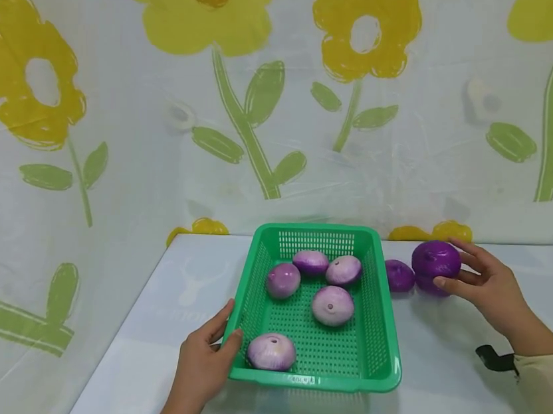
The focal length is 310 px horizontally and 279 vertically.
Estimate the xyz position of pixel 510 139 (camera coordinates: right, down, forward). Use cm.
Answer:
(46.8, -15.0, 59.3)

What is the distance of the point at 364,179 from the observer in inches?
27.01

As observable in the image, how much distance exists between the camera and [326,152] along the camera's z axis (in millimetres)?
660

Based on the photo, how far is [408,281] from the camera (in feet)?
2.047

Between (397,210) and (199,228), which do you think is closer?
(397,210)

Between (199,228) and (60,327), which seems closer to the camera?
(60,327)

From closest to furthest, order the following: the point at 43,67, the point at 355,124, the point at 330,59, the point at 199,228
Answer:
1. the point at 43,67
2. the point at 330,59
3. the point at 355,124
4. the point at 199,228

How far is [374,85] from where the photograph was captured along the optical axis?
56.2cm

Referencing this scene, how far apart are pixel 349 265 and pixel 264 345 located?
0.237 meters

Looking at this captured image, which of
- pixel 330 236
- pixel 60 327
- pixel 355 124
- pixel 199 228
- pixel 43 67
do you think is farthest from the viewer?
pixel 199 228

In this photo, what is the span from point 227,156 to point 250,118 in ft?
0.368

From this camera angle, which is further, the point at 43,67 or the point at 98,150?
the point at 98,150

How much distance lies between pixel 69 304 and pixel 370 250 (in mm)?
532

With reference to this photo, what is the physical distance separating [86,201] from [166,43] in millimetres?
337

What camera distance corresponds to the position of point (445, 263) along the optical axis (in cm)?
50.1

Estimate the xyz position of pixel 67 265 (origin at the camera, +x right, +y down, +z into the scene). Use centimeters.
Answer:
(-31.0, 9.7, 48.5)

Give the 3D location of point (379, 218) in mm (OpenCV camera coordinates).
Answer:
(253, 30, 749)

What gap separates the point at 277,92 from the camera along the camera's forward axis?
0.598 m

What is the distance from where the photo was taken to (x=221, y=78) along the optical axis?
0.592 meters

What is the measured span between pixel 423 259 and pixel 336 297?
0.568ft

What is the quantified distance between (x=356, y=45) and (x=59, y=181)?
52.5cm

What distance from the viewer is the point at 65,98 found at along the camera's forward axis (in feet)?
1.471

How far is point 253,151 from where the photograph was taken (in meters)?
0.684
